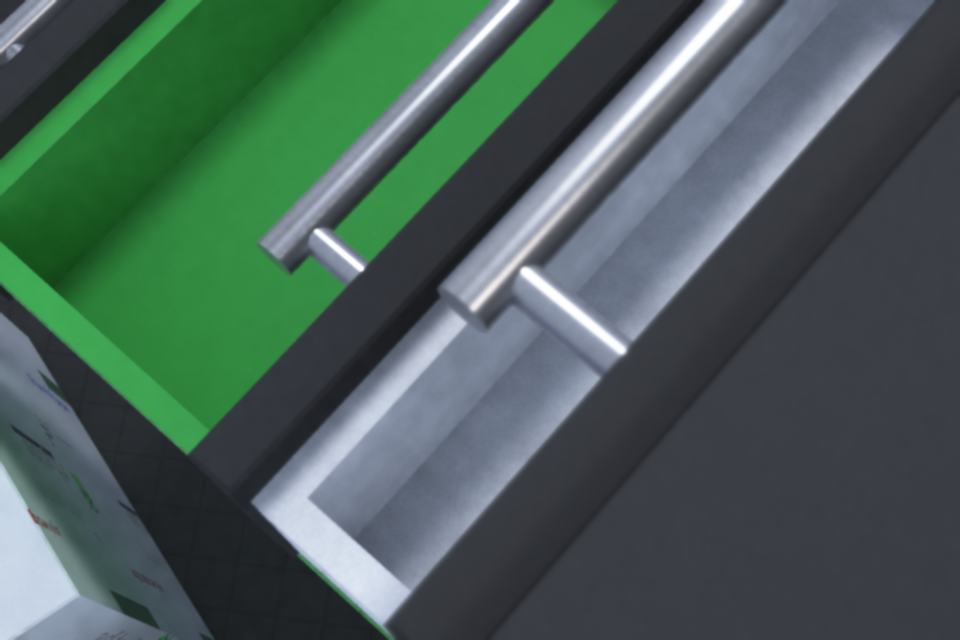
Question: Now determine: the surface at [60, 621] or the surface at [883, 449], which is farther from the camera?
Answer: surface at [60, 621]

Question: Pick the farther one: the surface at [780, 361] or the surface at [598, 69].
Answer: surface at [598, 69]

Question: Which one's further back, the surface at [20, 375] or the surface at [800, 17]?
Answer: surface at [20, 375]

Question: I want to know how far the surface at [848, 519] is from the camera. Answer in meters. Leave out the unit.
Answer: 0.184

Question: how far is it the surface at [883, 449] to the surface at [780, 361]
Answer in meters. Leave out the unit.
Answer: 0.017

